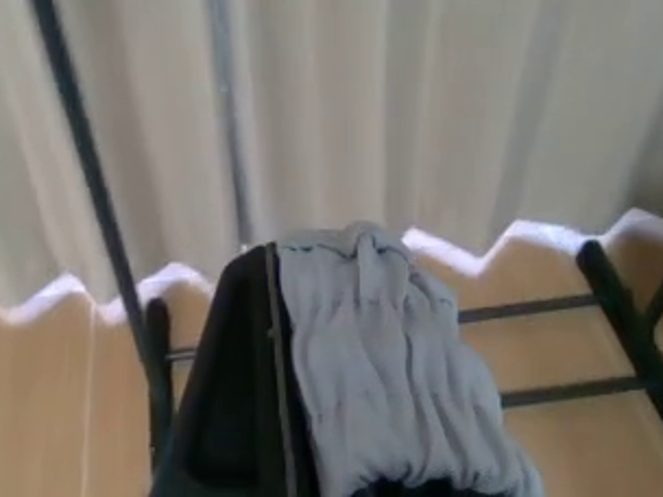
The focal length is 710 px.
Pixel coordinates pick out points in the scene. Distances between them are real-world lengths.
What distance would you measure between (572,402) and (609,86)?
0.474 m

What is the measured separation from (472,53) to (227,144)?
358 millimetres

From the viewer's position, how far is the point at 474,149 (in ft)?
3.725

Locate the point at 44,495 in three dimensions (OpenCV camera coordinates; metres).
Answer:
(-0.430, 0.372, 0.996)

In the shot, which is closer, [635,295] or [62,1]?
[62,1]

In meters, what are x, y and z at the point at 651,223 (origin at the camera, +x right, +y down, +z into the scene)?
(0.557, -0.041, 1.332)

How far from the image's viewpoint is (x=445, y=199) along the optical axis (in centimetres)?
121.9

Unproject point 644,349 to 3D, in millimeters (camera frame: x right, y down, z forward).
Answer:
(486, 162, 1169)

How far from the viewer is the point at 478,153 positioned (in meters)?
1.142

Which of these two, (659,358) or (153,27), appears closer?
(153,27)

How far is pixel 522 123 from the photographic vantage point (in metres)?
1.118

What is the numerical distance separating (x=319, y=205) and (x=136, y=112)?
0.338m

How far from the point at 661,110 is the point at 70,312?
1.004 m

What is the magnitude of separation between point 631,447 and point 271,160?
0.678 meters

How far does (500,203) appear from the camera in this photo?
1.224 metres

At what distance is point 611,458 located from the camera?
1064 millimetres

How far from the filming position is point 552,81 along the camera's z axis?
42.89 inches

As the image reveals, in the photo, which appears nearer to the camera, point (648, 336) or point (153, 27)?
point (153, 27)

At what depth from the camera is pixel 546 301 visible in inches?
49.13

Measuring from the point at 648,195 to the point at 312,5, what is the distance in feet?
2.264

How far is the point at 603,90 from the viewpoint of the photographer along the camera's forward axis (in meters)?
1.110
